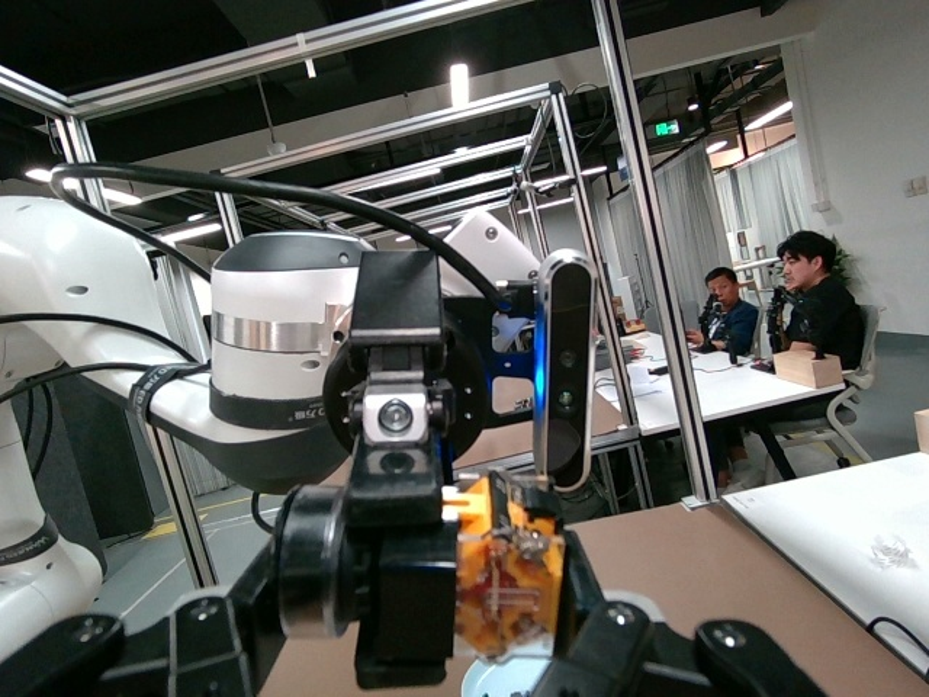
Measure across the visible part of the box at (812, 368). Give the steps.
Actual size ~ 23.6 cm
Edge pixels: (775, 368), (841, 368)
Size in the image = 841 - 775 = 66 px
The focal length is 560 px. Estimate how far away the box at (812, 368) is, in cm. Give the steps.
Distance from the camera = focal length * actual size / size in the image = 560 * 23.6 / 66 = 200.2 cm
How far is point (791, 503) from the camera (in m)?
1.157
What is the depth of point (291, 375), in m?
0.297
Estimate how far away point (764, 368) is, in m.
2.360
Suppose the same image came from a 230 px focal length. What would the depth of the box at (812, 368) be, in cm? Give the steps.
Distance from the camera = focal length * actual size / size in the image = 230 * 23.6 / 66 = 82.2 cm
